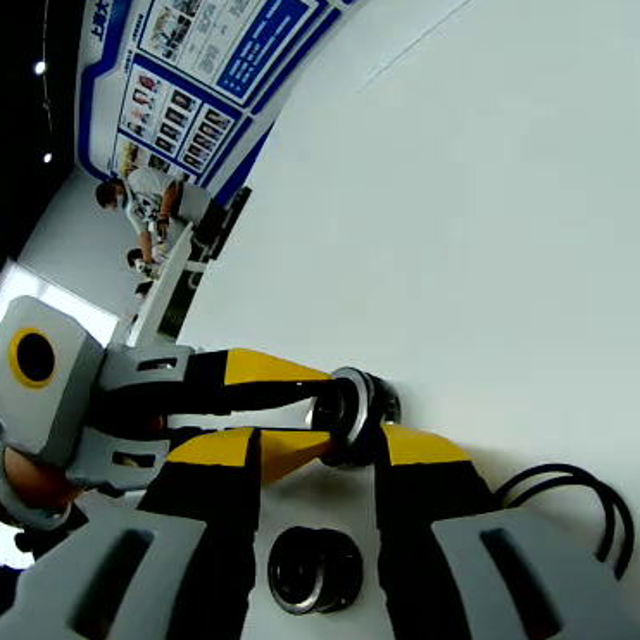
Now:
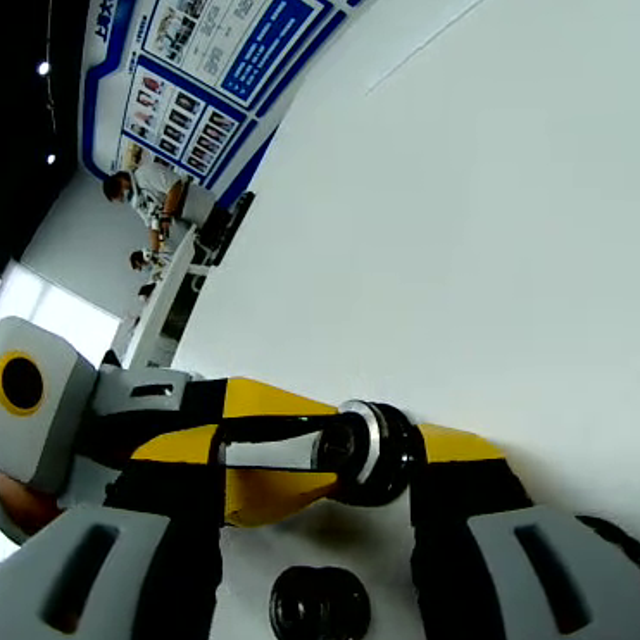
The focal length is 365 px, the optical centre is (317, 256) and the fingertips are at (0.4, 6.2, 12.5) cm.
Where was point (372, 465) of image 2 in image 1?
[360, 426]
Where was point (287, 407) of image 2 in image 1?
[283, 374]
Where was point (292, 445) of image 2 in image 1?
[288, 412]
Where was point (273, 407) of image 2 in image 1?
[270, 374]
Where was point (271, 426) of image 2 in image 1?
[268, 393]
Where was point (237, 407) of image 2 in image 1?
[237, 375]
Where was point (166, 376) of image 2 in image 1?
[171, 351]
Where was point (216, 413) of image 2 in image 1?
[218, 381]
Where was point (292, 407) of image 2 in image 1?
[288, 374]
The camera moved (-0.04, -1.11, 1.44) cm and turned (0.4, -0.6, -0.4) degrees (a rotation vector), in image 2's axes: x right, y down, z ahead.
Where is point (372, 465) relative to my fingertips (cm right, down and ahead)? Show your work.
Same point in image 1: (360, 426)
Lens distortion: too large to triangulate
Depth ≈ 11.0 cm
Right of the camera ≈ 1.9 cm
Down from the camera ≈ 7.2 cm
From the fingertips = (right, down, depth) - fingertips = (1.9, 7.2, 11.0) - (0.4, 6.2, 12.5) = (1.5, 1.0, -1.5) cm
Would closing now pinch that exact spot? maybe
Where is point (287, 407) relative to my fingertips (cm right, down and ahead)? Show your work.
Same point in image 1: (283, 374)
Lens distortion: too large to triangulate
Depth ≈ 13.4 cm
Right of the camera ≈ -1.2 cm
Down from the camera ≈ 5.9 cm
From the fingertips = (right, down, depth) - fingertips = (-1.2, 5.9, 13.4) - (0.4, 6.2, 12.5) = (-1.6, -0.3, 0.9) cm
Would closing now pinch that exact spot? maybe
